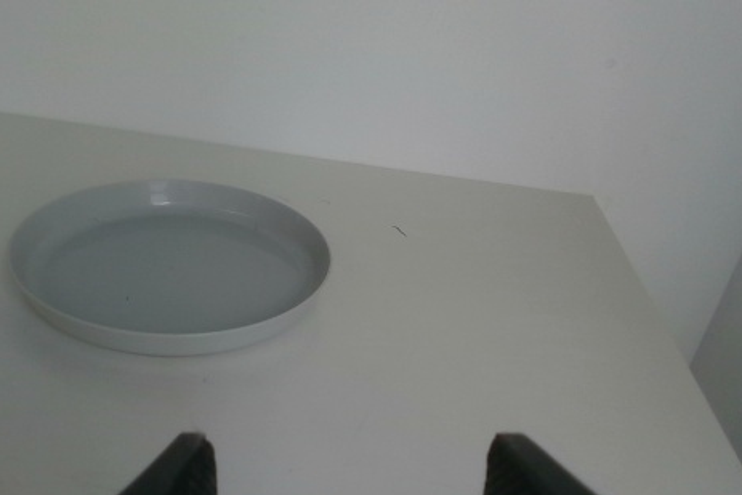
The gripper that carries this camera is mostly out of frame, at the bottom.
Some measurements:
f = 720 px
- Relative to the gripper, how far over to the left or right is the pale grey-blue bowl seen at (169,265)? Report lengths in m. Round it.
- 0.10 metres left
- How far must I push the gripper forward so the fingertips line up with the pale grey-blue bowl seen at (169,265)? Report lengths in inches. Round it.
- about 13 inches
